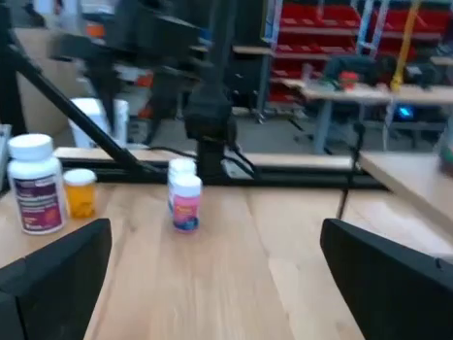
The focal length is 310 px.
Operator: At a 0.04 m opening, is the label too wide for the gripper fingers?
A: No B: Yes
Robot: B: Yes
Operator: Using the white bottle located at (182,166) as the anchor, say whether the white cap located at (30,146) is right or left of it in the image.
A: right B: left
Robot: B: left
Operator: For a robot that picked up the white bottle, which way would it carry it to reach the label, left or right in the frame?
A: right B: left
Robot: B: left
